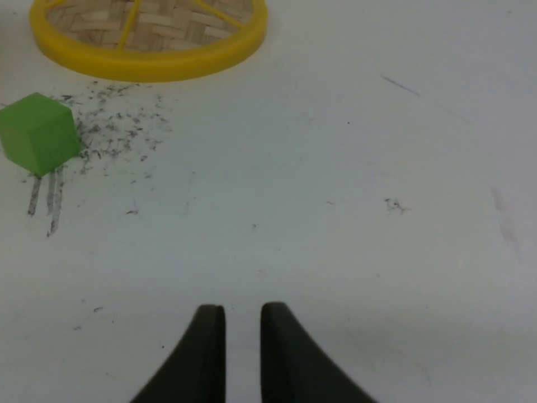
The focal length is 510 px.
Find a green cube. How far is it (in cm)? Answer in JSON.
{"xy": [35, 133], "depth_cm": 27.3}
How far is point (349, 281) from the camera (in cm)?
24.1
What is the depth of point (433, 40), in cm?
41.4
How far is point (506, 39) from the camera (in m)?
0.42
